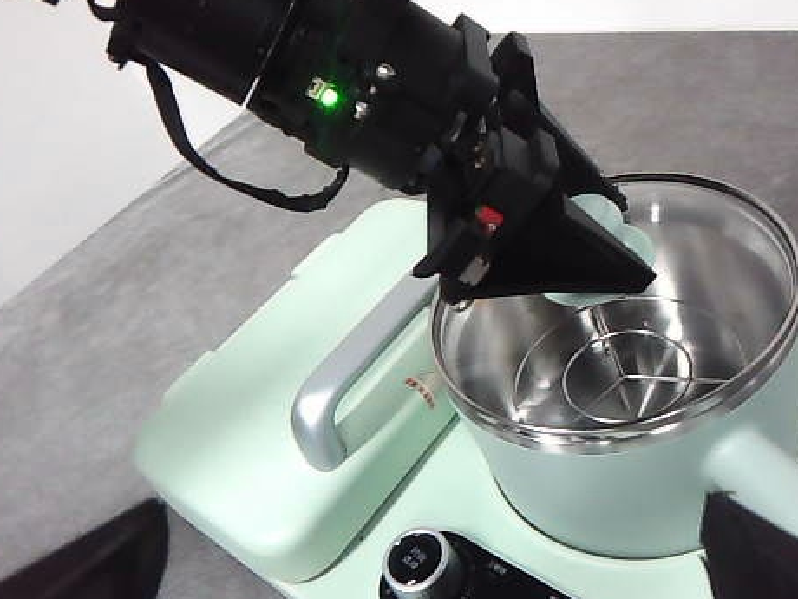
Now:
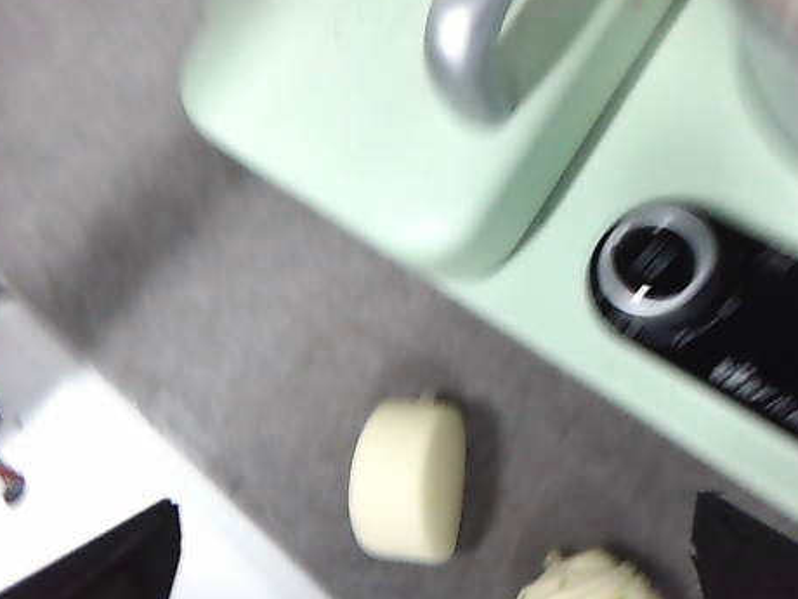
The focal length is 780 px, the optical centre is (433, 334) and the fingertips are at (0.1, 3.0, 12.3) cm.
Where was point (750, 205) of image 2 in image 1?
[486, 534]
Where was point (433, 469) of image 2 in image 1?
out of view
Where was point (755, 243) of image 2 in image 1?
[485, 556]
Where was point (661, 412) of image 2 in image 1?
out of view
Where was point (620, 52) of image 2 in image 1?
[416, 436]
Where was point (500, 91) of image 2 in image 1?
[337, 448]
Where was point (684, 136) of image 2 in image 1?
[452, 491]
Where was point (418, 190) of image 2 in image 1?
[274, 508]
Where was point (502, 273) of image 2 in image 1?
[322, 577]
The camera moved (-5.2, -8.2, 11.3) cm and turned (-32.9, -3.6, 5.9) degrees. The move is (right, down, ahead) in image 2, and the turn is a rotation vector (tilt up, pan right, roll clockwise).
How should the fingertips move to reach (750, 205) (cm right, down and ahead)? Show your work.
In image 1: (486, 534)
Lens distortion: small
Corrected for the turn = (486, 534) rotated by (32.9, 3.6, -5.9) degrees = (535, 64)
Shift in x = 535 − 750 = -215 px
Pixels from centre = 535 − 433 = 102 px
Depth = (focal length × move right − pixels from centre × move ahead) ÷ shift = (780 × (-5.2) − 102 × 11.3) ÷ (-215) = (-4056 − 1152.6) ÷ (-215) = -5208.6 ÷ (-215) = 24.2 cm
Right of the camera = (x − centre x) × depth ÷ focal length = (750 − 433) × 24.2 ÷ 780 = 9.8 cm
Down from the camera = (y − centre y) × depth ÷ focal length = (205 − 334) × 24.2 ÷ 780 = -4.0 cm
Offset = (right, down, depth) − fingertips = (9.8, -4.0, 24.2) − (0.1, 3.0, 12.3) = (9.7, -7.0, 11.9) cm
Between the fingers? no
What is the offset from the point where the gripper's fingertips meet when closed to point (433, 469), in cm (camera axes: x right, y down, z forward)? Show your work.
In image 1: out of view, so can't triangulate
Estimated depth ≈ 29.9 cm
Right of the camera = (x − centre x) × depth ÷ focal length = (433 − 433) × 29.9 ÷ 780 = 0.0 cm
Down from the camera = (y − centre y) × depth ÷ focal length = (469 − 334) × 29.9 ÷ 780 = 5.2 cm
Offset = (right, down, depth) − fingertips = (0.0, 5.2, 29.9) − (0.1, 3.0, 12.3) = (-0.1, 2.2, 17.6) cm
Between the fingers? no
